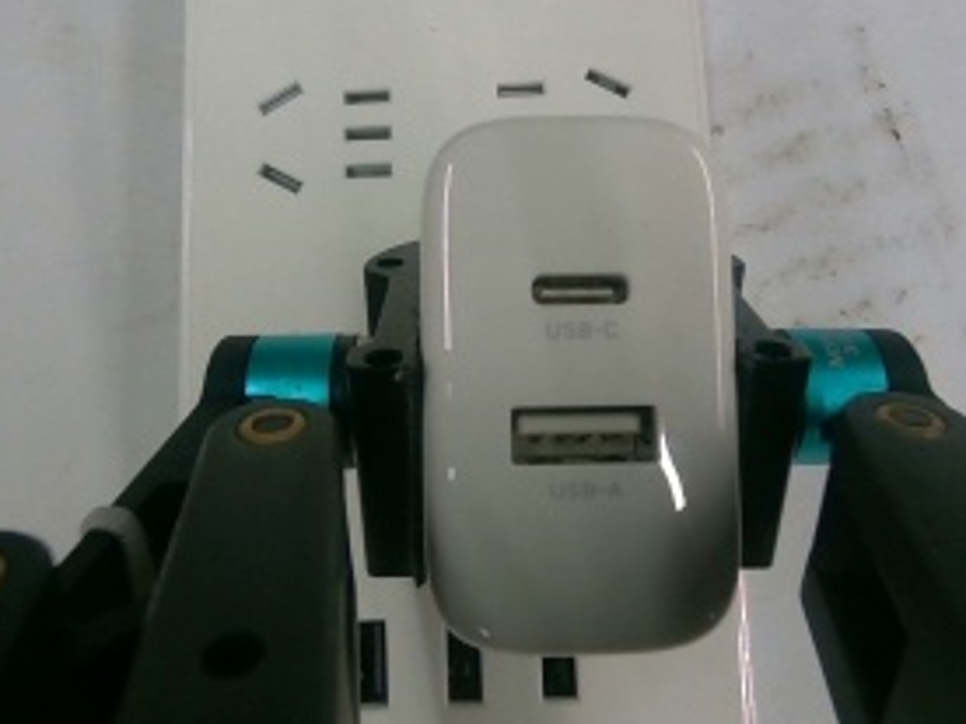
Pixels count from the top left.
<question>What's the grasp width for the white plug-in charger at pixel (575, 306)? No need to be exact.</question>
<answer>3 centimetres.</answer>
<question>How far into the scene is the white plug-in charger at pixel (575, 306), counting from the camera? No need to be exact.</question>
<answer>9 centimetres.</answer>
